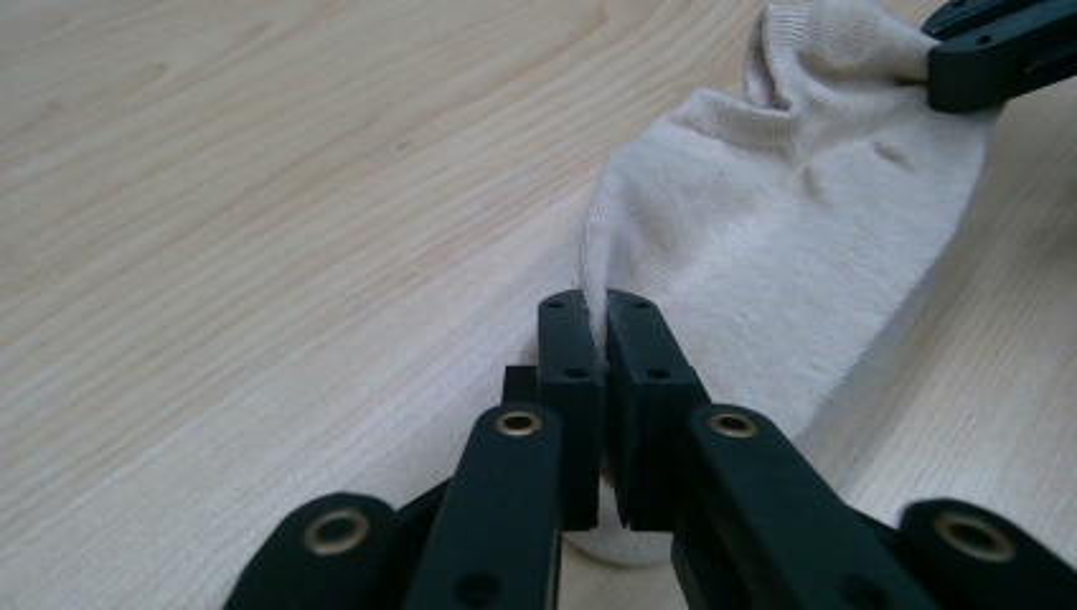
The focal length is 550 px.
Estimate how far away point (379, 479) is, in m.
0.145
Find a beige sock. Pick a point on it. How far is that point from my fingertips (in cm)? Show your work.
Where the fingertips would meet: pixel (585, 342), depth ≈ 11.4 cm
Beige sock: pixel (783, 196), depth ≈ 15.0 cm
Forward = object depth - fingertip depth = 15.0 - 11.4 = 3.6 cm
Right of the fingertips ≈ 5.7 cm
Down from the fingertips ≈ -3.7 cm
Distance = sqrt(forward^2 + right^2 + down^2) = sqrt(3.6^2 + 5.7^2 + (-3.7)^2) = 7.7 cm
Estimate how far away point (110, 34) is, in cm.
25.5
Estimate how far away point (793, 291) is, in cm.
11.9
